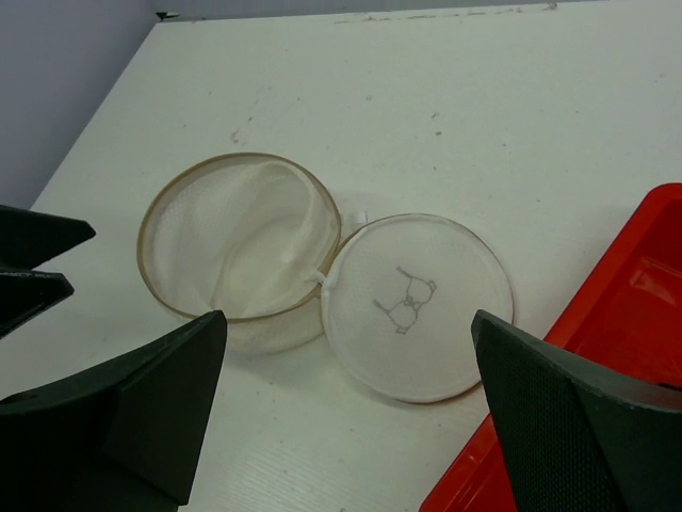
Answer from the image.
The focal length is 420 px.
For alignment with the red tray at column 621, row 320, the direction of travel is right.
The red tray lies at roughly 12.7 inches from the camera.
